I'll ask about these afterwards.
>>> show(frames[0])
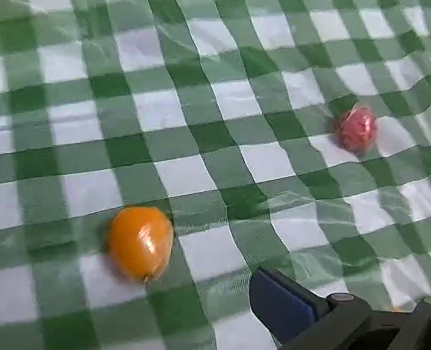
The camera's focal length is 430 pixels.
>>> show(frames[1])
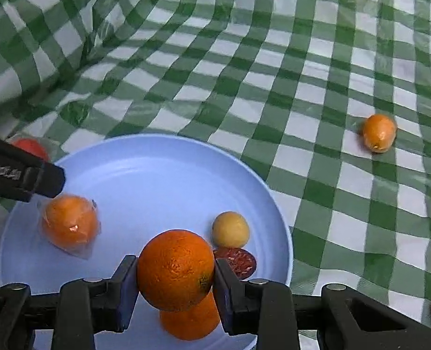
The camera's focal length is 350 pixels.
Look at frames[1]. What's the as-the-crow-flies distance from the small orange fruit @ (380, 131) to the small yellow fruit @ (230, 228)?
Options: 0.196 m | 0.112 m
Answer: 0.196 m
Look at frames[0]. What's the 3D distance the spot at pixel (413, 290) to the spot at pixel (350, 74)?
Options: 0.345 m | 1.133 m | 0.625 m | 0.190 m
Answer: 0.190 m
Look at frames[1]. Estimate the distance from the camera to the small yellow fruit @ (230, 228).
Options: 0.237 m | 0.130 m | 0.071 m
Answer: 0.237 m
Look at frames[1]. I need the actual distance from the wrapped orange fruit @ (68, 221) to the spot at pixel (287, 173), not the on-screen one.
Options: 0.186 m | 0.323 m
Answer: 0.186 m
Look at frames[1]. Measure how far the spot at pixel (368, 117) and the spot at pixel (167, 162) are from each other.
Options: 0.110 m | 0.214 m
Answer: 0.214 m
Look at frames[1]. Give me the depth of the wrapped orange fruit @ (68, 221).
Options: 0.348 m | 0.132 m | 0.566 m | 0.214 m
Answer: 0.214 m
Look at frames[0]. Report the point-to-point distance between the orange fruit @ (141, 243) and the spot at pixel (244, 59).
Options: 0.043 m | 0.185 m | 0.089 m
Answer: 0.185 m
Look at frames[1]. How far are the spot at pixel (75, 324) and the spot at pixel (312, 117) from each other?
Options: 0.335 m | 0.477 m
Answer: 0.335 m
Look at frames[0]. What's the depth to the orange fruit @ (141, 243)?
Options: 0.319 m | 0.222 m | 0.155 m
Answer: 0.222 m
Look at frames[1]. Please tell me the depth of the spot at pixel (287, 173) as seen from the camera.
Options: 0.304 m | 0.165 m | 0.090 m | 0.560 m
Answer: 0.304 m
